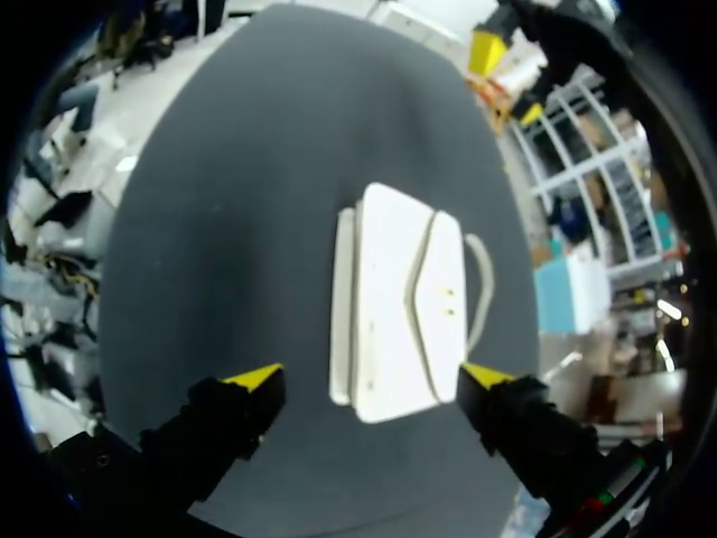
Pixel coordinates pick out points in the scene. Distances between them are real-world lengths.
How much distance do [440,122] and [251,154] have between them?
1.211 feet

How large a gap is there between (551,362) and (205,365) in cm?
293.7

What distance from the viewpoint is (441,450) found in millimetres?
254

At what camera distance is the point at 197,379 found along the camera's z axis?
159 mm

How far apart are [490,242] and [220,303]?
0.396 metres

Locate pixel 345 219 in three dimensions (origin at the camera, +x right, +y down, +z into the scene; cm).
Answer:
(-2.5, -6.1, 23.6)

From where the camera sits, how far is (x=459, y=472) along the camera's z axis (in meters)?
0.260

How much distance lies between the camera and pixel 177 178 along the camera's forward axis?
6.91 inches

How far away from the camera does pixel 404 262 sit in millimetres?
204

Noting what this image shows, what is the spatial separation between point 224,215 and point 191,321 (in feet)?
0.345

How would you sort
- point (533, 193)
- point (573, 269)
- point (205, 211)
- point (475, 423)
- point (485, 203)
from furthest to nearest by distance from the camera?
point (533, 193)
point (573, 269)
point (485, 203)
point (205, 211)
point (475, 423)

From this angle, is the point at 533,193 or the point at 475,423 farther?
the point at 533,193

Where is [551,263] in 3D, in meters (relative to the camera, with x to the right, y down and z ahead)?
(1.296, -0.109, 1.341)

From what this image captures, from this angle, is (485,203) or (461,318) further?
(485,203)

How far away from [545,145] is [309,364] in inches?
156.82

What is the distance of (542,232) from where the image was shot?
2129mm

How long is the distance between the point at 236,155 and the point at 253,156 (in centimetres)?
2.0

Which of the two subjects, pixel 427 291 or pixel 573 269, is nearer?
pixel 427 291

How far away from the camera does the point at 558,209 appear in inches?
83.34

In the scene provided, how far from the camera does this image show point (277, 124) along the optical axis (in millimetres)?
238

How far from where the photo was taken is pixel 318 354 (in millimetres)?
215

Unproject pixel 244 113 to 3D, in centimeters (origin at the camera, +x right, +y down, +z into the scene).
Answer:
(-16.0, -21.2, 22.0)

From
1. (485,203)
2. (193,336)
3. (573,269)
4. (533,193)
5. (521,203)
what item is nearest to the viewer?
(193,336)
